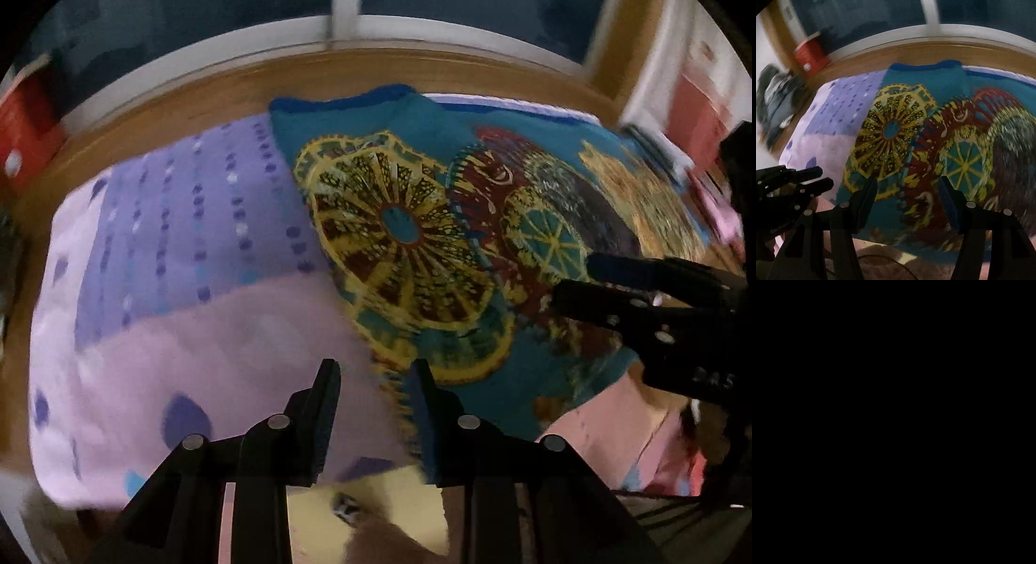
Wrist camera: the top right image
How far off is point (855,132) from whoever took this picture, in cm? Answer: About 28.4 centimetres.
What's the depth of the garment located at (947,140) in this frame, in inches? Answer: About 7.8 inches.
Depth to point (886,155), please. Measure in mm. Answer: About 212 millimetres.
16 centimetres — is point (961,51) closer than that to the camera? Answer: No.
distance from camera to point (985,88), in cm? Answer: About 24.2 centimetres.
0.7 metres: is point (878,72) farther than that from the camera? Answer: No.
